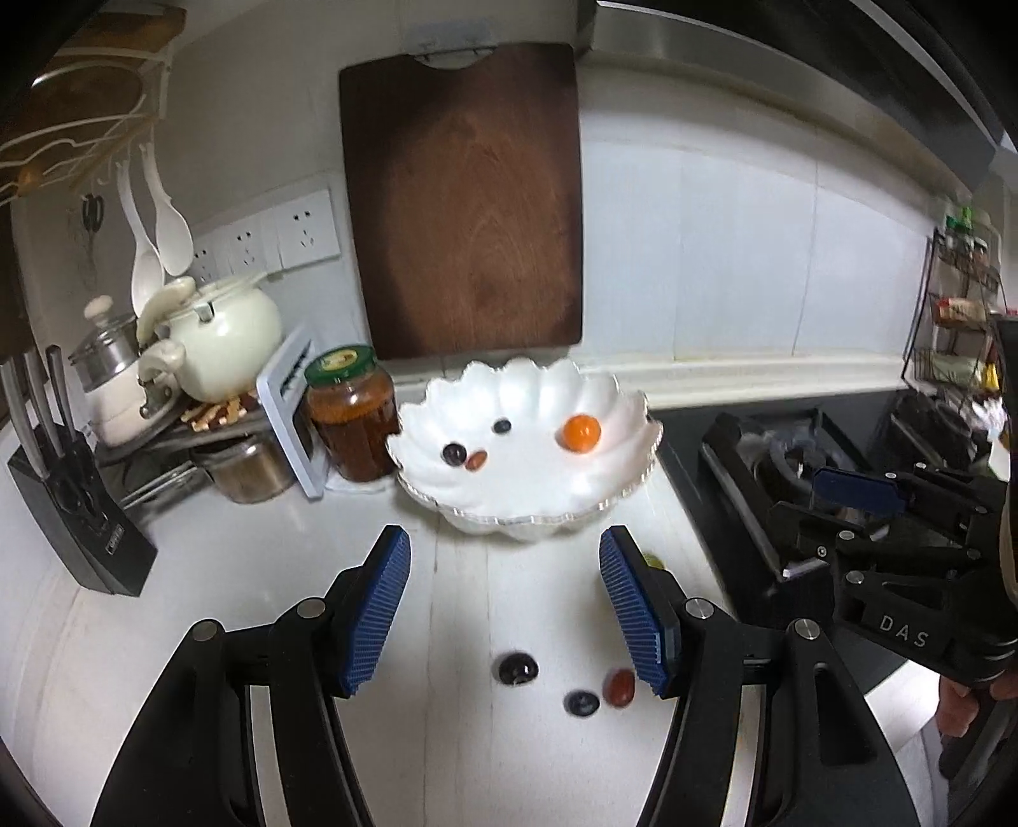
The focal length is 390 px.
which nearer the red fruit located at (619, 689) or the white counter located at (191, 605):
The red fruit.
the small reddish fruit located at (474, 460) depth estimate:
0.44 m.
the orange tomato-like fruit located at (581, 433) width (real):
0.05 m.
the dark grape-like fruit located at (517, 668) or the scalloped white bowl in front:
The dark grape-like fruit.
